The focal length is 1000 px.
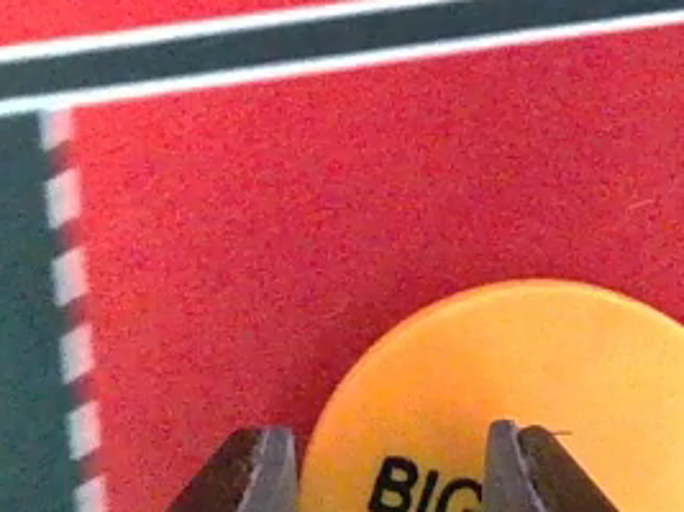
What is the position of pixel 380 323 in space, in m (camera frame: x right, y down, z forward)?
(0.004, 0.007, 0.101)

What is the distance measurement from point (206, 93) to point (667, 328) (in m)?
0.050

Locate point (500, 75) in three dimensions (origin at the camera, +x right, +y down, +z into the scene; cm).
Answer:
(1.6, -1.8, 9.8)

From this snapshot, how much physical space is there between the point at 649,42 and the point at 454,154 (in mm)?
23

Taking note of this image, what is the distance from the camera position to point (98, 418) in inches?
3.98

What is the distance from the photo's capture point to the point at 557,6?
0.317 ft

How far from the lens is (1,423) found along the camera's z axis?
0.330 ft

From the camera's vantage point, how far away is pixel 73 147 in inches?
3.79

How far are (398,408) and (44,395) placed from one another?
0.113ft

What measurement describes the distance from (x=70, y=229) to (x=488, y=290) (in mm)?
41

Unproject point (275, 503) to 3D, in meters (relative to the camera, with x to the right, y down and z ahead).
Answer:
(-0.006, 0.021, 0.088)

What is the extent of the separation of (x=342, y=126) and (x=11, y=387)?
4.1 centimetres

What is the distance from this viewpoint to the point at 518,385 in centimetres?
9.8

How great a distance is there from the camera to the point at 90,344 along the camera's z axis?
100 millimetres

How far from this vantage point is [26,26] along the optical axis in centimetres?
9.4

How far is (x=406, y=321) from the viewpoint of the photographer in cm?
10.0

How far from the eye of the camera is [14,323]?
0.325ft
